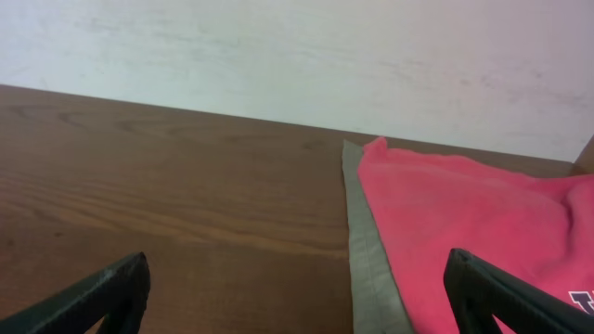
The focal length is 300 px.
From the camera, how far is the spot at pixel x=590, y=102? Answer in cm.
About 56.1 centimetres.
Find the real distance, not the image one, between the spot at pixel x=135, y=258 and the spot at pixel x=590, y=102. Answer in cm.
About 78.0 centimetres.
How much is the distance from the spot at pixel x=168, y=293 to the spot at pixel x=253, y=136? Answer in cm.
About 33.0 centimetres.
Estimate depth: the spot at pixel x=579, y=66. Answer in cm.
About 53.3 centimetres.
